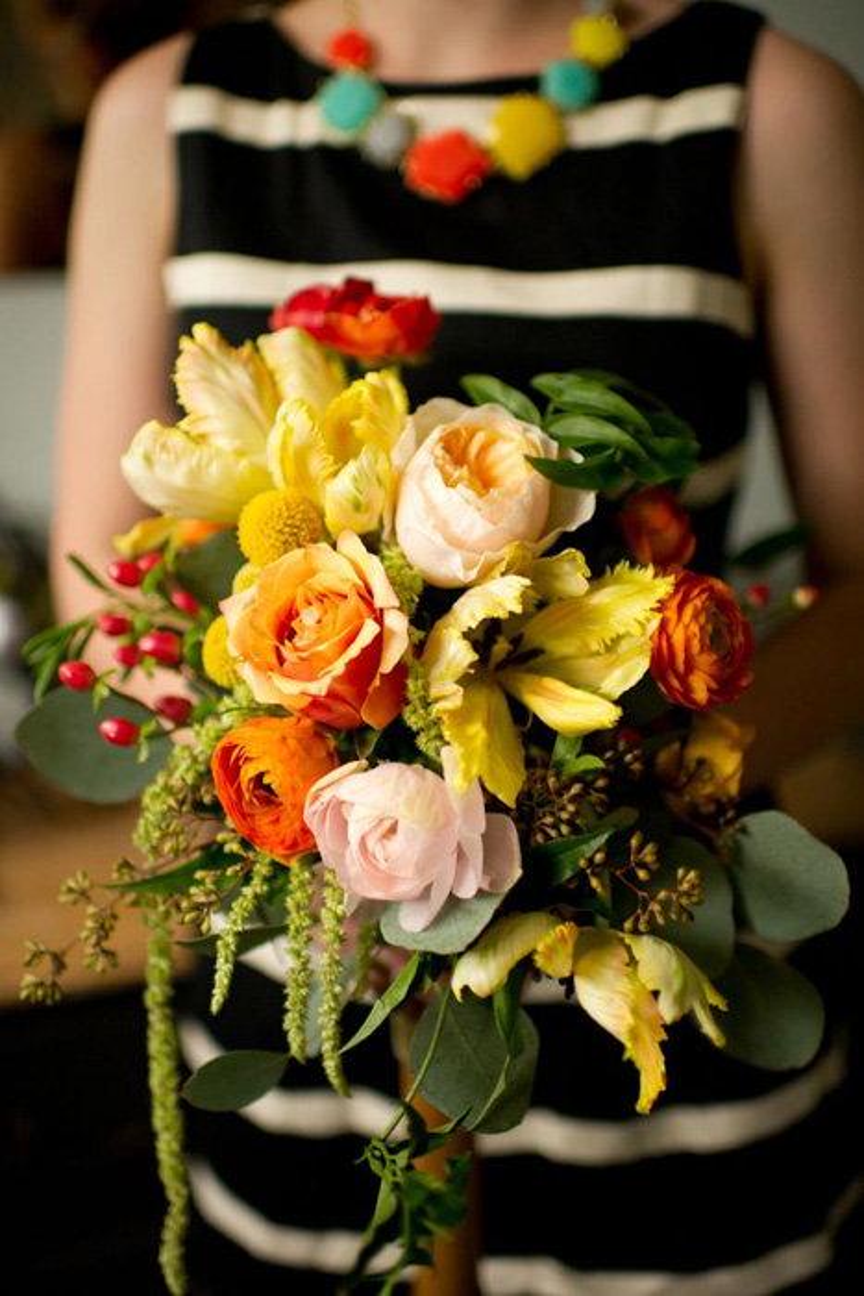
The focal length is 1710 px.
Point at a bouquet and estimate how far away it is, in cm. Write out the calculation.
Position in the image: (426, 739)
Endpoints: (278, 310), (641, 1109)
Size in pixels = √((641 − 278)² + (1109 − 310)²) = 878 px
Actual size ≈ 31.6 cm
Depth = focal length × actual size / size in pixels = 1710 × 31.6 / 878 = 61.5 cm
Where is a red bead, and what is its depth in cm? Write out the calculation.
Position in the image: (446, 165)
Endpoints: (406, 171), (491, 160)
Size in pixels = √((491 − 406)² + (171 − 160)²) = 86 px
Actual size ≈ 4.5 cm
Depth = focal length × actual size / size in pixels = 1710 × 4.5 / 86 = 89.5 cm
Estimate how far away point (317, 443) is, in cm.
60.8
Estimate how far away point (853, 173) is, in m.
0.869
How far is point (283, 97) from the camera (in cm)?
93.2
